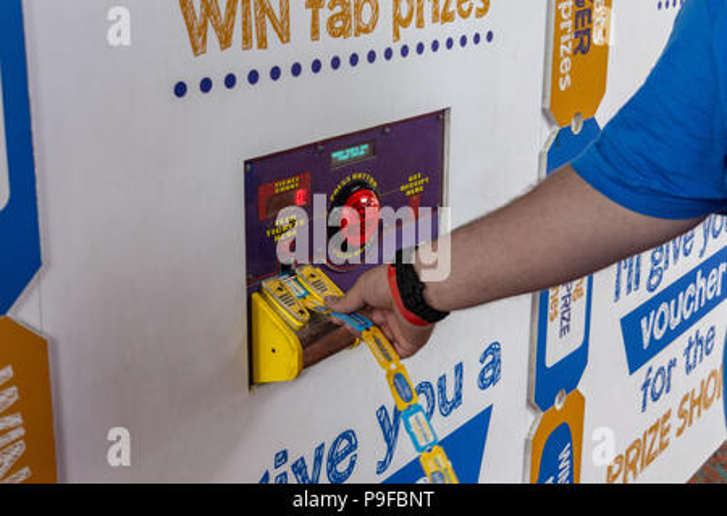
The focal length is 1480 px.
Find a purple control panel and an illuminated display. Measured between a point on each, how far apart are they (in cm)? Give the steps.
Purple control panel: pixel (343, 181), depth ≈ 166.4 cm
Illuminated display: pixel (283, 194), depth ≈ 159.7 cm
Gap in the image plane ≈ 6.6 cm
Depth gap = 166.4 - 159.7 = 6.7 cm
Distance = √(gap in the image plane² + depth gap²) = √(6.6² + 6.7²) = 9.4 cm
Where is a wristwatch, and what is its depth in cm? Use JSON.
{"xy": [411, 291], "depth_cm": 159.0}
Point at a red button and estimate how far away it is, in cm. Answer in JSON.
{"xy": [361, 217], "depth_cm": 168.4}
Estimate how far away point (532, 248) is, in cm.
152.5
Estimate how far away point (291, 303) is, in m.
1.601
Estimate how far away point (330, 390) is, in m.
1.740
